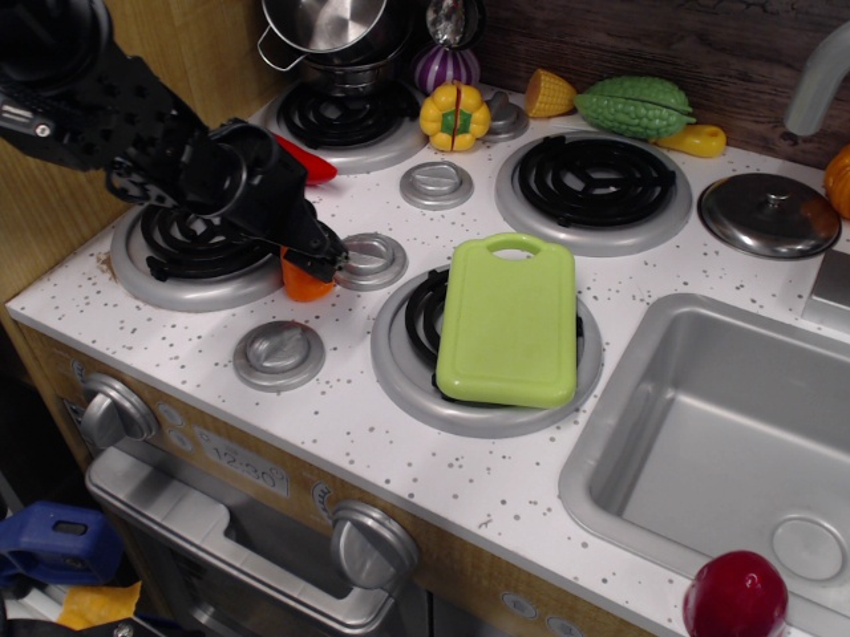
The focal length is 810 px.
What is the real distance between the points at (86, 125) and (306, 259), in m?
0.17
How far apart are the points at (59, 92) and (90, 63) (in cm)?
1.5
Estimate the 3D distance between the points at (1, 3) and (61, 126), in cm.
5.1
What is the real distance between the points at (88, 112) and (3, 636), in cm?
18.0
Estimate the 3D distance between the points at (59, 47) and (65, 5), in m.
0.02
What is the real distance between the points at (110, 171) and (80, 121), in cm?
7.0
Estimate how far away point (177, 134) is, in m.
0.38
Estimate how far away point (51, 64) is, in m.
0.27
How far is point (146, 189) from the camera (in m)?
0.37
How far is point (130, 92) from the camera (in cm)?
31.6
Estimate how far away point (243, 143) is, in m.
0.41
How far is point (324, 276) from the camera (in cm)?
47.4
